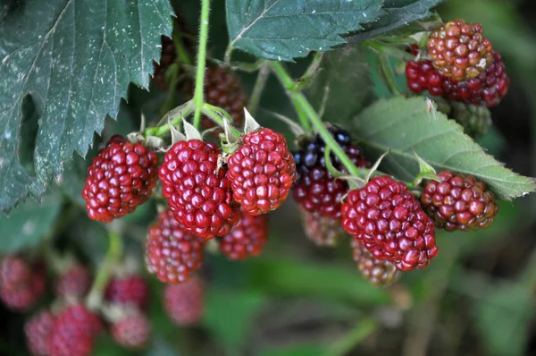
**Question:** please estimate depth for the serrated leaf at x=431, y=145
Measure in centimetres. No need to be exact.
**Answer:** 21

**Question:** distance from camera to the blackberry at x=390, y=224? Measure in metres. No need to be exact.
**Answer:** 0.20

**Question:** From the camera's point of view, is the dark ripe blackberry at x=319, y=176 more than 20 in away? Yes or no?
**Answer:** No.

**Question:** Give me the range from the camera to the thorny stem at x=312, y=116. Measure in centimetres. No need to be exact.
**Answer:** 21

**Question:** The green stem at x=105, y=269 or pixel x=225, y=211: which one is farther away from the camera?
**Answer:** green stem at x=105, y=269

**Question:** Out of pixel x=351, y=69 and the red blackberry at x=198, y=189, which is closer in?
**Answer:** red blackberry at x=198, y=189

